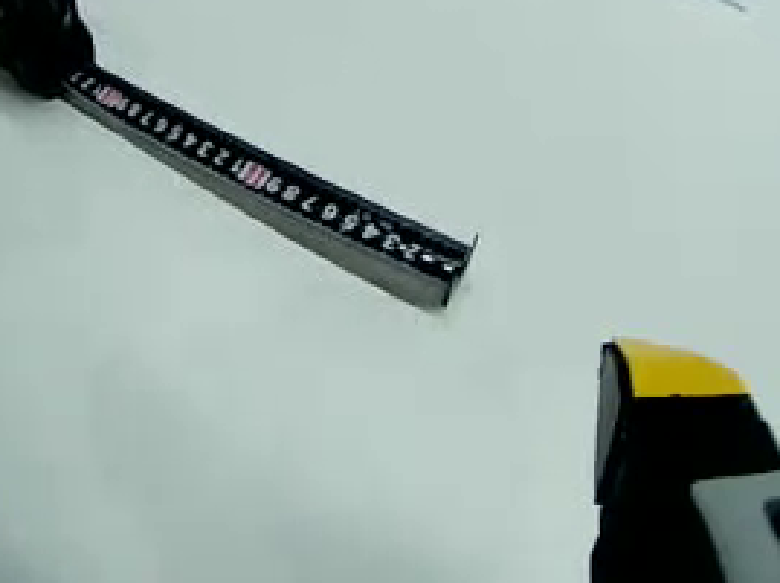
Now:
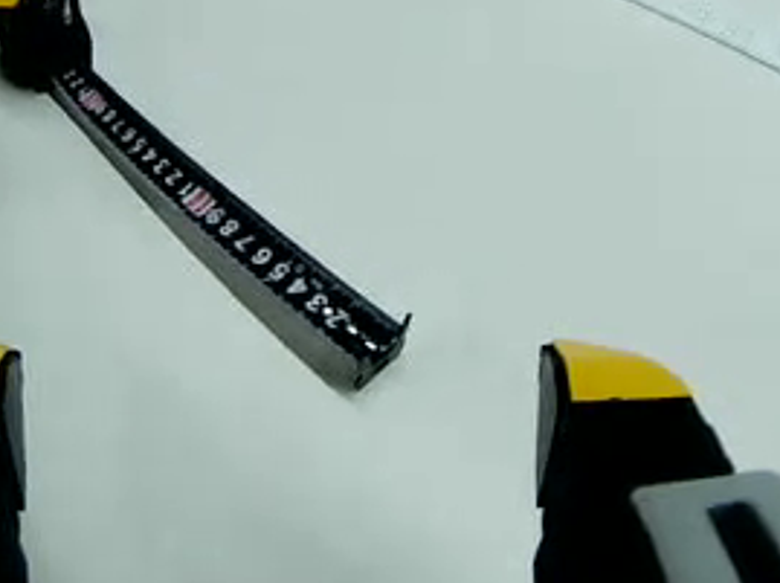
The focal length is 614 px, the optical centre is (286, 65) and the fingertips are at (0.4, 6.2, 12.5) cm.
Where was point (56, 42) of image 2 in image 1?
[59, 46]
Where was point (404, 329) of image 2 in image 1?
[472, 248]
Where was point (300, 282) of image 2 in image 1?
[371, 228]
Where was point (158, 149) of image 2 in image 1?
[197, 133]
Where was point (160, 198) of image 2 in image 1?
[214, 178]
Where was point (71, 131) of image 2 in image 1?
[95, 129]
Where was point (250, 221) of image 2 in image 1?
[310, 184]
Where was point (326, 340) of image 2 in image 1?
[410, 270]
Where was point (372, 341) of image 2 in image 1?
[448, 264]
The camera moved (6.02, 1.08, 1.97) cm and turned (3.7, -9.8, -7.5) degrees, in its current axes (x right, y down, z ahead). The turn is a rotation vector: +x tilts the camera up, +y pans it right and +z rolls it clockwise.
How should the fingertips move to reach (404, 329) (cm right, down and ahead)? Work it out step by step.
Same point in image 1: (472, 248)
Lens distortion: significant, but it mostly cancels in the depth
Corrected for the turn = (472, 248) rotated by (-3.7, 9.8, 7.5) degrees = (569, 339)
Parallax in x = 569 - 404 = 165 px
Pixels from centre = 569 - 286 = 283 px
Depth = (focal length * move right - pixels from centre * move ahead) / parallax = (614 * 6.02 - 283 * 1.97) / 165 = (3696.28 - 557.51) / 165 = 3138.77 / 165 = 19.0 cm
Right of the camera ~ 3.9 cm
Down from the camera ~ 8.9 cm
From the fingertips = (right, down, depth) - fingertips = (3.9, 8.9, 19.0) - (0.4, 6.2, 12.5) = (3.5, 2.7, 6.5) cm
Is that point where the fingertips would close? no
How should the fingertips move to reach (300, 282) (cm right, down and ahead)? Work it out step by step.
Same point in image 1: (371, 228)
Lens distortion: small
Corrected for the turn = (371, 228) rotated by (-3.7, 9.8, 7.5) degrees = (458, 296)
Parallax in x = 458 - 300 = 158 px
Pixels from centre = 458 - 286 = 172 px
Depth = (focal length * move right - pixels from centre * move ahead) / parallax = (614 * 6.02 - 172 * 1.97) / 158 = (3696.28 - 338.84) / 158 = 3357.44 / 158 = 21.2 cm
Right of the camera ~ 0.5 cm
Down from the camera ~ 7.9 cm
From the fingertips = (right, down, depth) - fingertips = (0.5, 7.9, 21.2) - (0.4, 6.2, 12.5) = (0.1, 1.7, 8.7) cm
Is that point where the fingertips would close? no
